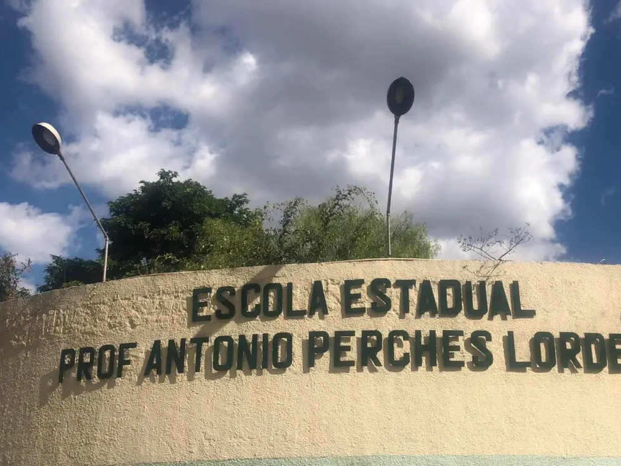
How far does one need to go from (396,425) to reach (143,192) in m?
15.4

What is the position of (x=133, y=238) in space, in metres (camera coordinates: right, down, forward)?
(-5.65, 0.16, 19.66)

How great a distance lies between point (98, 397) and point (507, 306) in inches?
197

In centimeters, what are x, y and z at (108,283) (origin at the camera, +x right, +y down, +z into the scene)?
(-260, 66, 793)

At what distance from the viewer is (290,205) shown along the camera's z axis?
1053 cm

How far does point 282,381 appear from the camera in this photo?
6.85m

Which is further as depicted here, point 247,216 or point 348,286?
point 247,216

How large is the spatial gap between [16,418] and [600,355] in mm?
7261

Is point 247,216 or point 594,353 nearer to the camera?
point 594,353

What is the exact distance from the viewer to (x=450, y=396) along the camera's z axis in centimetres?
662

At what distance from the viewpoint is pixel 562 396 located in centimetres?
664

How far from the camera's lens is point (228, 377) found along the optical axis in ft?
23.0

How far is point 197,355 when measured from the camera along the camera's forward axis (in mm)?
7186

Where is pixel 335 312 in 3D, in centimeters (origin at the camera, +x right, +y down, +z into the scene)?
(29, 92, 704)

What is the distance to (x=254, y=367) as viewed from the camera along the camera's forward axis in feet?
22.8

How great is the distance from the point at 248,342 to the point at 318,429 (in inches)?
50.2

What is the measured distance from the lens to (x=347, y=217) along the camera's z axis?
1295 centimetres

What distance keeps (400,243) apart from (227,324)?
26.9 feet

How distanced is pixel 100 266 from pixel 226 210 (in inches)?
178

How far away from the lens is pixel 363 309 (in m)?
6.99
